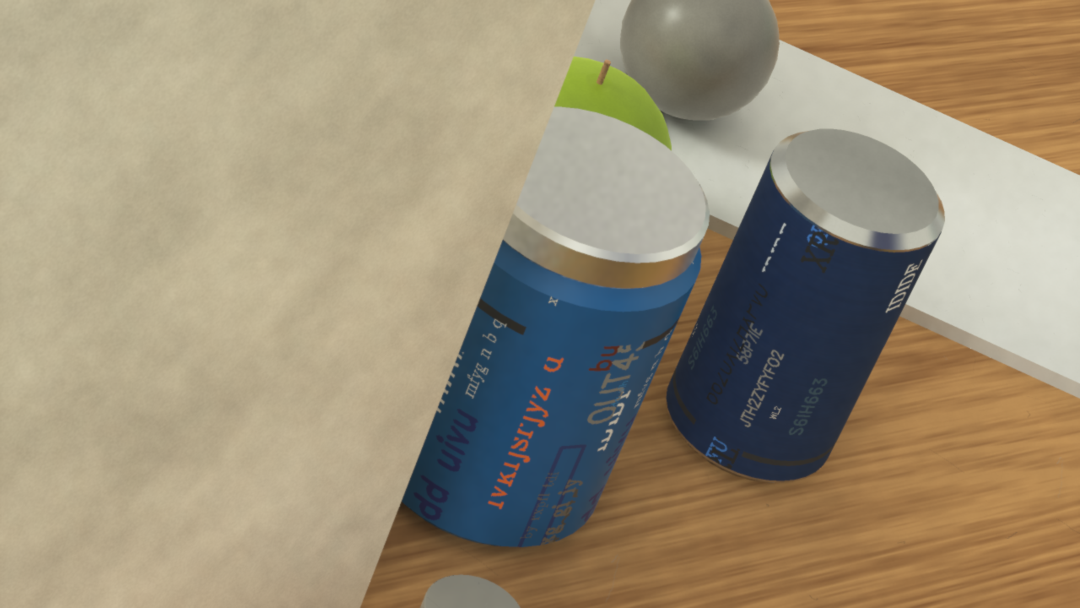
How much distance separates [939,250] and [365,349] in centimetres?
43.6

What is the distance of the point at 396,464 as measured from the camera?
37.18 inches

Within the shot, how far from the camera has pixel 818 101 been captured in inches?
51.78

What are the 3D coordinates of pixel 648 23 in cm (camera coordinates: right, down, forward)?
(4.5, -11.5, 123.4)

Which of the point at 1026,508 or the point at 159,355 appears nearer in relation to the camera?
the point at 159,355

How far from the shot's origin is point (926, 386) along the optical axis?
3.909 ft

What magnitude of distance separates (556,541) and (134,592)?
0.22 metres

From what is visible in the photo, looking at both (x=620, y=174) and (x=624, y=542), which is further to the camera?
(x=624, y=542)

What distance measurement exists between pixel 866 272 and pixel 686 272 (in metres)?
0.09

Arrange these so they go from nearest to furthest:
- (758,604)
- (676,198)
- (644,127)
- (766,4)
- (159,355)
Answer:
1. (159,355)
2. (676,198)
3. (758,604)
4. (644,127)
5. (766,4)

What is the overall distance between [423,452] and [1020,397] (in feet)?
0.97

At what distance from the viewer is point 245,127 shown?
0.76m

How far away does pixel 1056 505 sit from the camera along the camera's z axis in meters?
1.16

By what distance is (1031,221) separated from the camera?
1.29 meters

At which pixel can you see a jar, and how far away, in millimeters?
(563, 335), 975 millimeters

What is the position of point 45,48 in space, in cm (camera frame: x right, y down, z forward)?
(-11.2, -5.8, 67.6)

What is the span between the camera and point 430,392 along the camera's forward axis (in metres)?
0.93

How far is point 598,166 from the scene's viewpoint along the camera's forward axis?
0.99m
